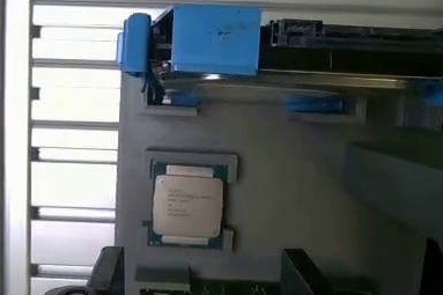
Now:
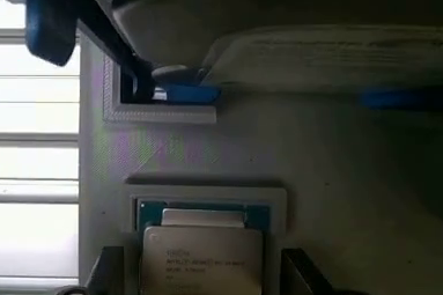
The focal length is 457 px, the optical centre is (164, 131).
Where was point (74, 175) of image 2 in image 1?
[115, 146]
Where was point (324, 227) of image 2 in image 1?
[261, 180]
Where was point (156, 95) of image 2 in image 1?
[164, 100]
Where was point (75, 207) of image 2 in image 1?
[115, 166]
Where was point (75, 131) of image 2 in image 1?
[117, 120]
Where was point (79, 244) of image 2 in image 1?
[116, 187]
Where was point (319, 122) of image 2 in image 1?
[259, 118]
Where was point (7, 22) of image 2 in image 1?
[77, 55]
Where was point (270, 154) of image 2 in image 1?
[229, 136]
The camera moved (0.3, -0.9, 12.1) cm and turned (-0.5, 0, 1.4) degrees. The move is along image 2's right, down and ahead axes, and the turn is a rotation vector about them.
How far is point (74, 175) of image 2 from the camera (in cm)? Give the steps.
Match in image 1: (115, 146)
Lens distortion: small
Corrected for the turn = (115, 146) rotated by (0.5, 0, -1.4) degrees = (115, 143)
Disparity in x = 115 - 74 = 41 px
Pixels from centre = 115 - 164 = -49 px
Depth = (focal length * move right - pixels from centre * move ahead) / disparity = (457 * 0.3 - (-49) * 12.1) / 41 = (137.1 - (-592.9)) / 41 = 730 / 41 = 17.8 cm
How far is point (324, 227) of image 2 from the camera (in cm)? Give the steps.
Match in image 1: (261, 180)
Lens distortion: small
Corrected for the turn = (261, 180) rotated by (0.5, 0, -1.4) degrees = (262, 174)
Disparity in x = 262 - 324 = -62 px
Pixels from centre = 262 - 164 = 98 px
Depth = (focal length * move right - pixels from centre * move ahead) / disparity = (457 * 0.3 - 98 * 12.1) / (-62) = (137.1 - 1185.8) / (-62) = -1048.7 / (-62) = 16.9 cm
